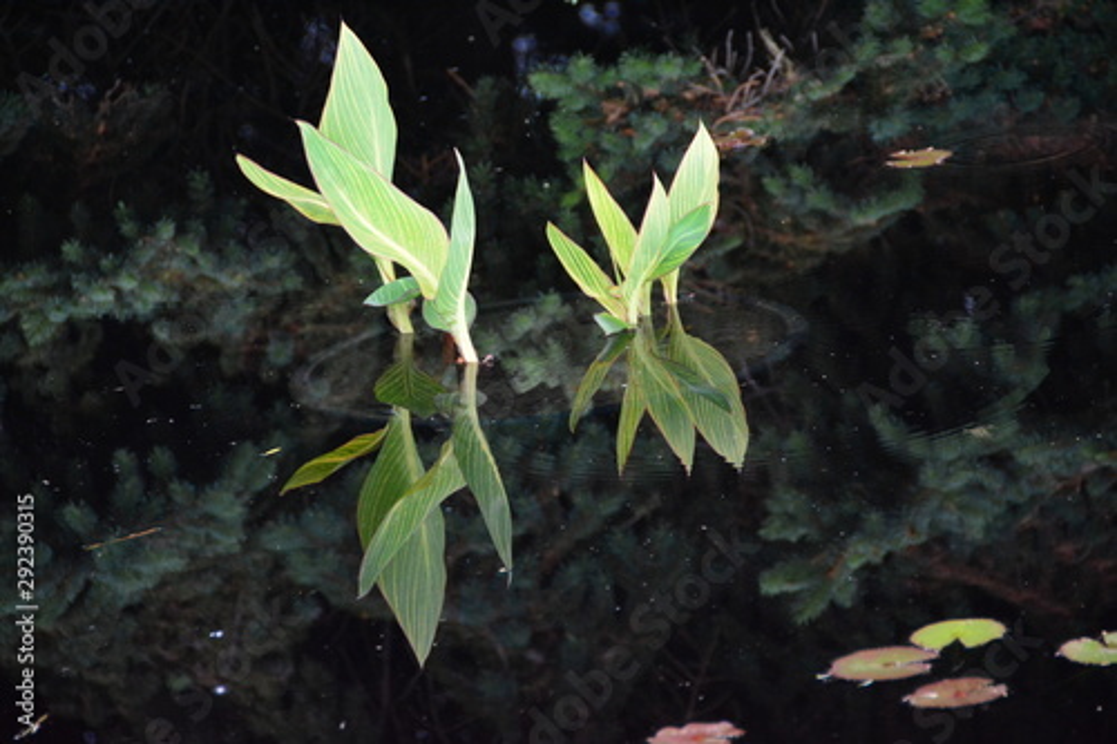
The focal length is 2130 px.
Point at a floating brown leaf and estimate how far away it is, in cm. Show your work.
Pixel: (957, 693)
Edges: (905, 698), (1006, 689)
Apparent size = sqrt((1006 - 905)^2 + (698 - 689)^2) = 101 px
Real size ≈ 9.6 cm
Depth = focal length * real size / apparent size = 2130 * 9.6 / 101 = 202.5 cm
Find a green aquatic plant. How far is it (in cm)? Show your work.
Pixel: (380, 204)
Edges: (340, 39), (474, 360)
Apparent size = sqrt((474 - 340)^2 + (360 - 39)^2) = 348 px
Real size ≈ 45.3 cm
Depth = focal length * real size / apparent size = 2130 * 45.3 / 348 = 277.3 cm
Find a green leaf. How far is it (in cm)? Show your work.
Pixel: (459, 266)
Edges: (461, 155), (463, 358)
Apparent size = sqrt((463 - 461)^2 + (358 - 155)^2) = 203 px
Real size ≈ 26.2 cm
Depth = focal length * real size / apparent size = 2130 * 26.2 / 203 = 274.9 cm
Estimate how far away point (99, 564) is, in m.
2.398
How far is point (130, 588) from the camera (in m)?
2.343
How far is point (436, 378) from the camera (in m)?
2.903
